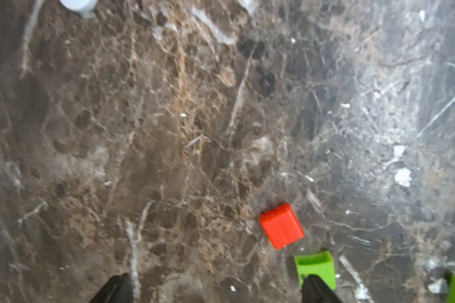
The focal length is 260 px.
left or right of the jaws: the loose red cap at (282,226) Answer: Looks like right.
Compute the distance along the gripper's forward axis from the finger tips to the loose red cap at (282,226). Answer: The loose red cap at (282,226): 0.036 m.
